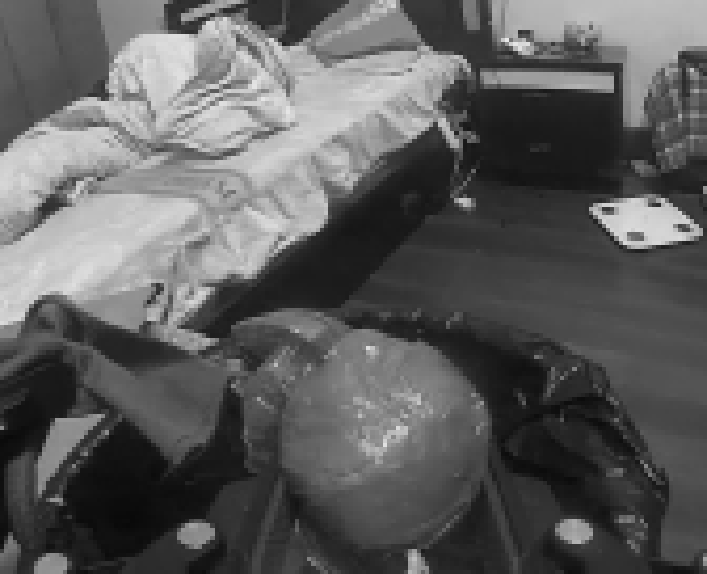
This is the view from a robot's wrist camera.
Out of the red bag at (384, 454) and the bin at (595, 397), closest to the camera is the red bag.
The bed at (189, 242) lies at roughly 90.5cm from the camera.
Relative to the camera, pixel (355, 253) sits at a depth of 131.1cm.
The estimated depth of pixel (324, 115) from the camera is 129.4cm.
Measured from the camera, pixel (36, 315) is 17.5cm away.
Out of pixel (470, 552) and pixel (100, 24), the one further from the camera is pixel (100, 24).
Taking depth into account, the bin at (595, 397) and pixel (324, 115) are 120.5cm apart.
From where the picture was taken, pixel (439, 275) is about 134.7cm away.
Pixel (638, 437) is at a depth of 20.2cm.
